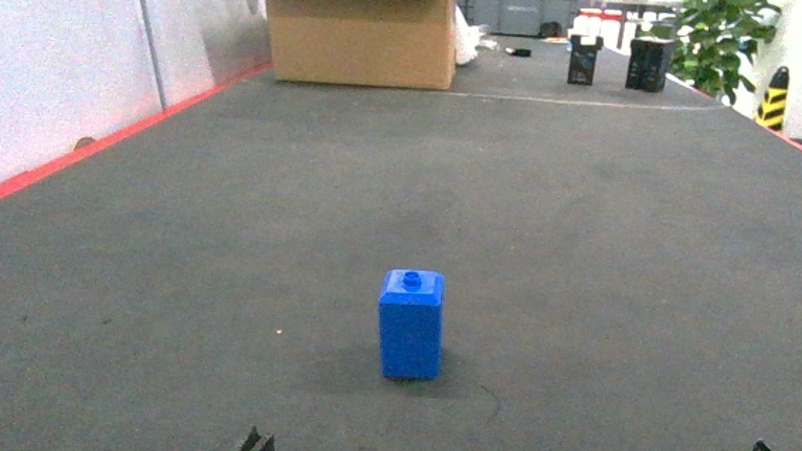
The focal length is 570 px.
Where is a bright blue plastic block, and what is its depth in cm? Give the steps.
Position in the image: (413, 291)
Endpoints: (410, 271), (410, 377)
Size in the image = 377 - 271 = 106 px
True size ≈ 8.1 cm
Distance = focal length · true size / size in the image = 570 · 8.1 / 106 = 43.6 cm
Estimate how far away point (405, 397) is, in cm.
42.0
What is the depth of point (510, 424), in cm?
40.0
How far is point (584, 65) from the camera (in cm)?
163.4
